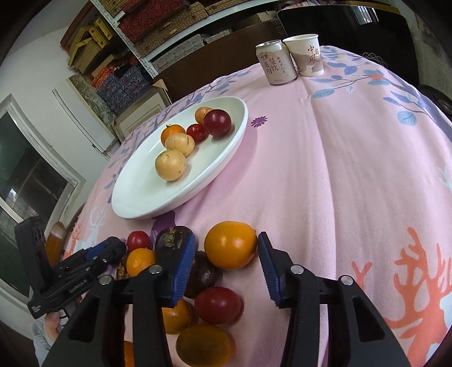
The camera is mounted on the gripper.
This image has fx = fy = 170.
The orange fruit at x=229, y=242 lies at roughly 11.1 cm from the camera.
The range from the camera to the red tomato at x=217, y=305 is 9.6 cm.
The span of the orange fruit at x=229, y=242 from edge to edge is 3.7 cm.
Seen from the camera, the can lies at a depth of 23.8 cm.
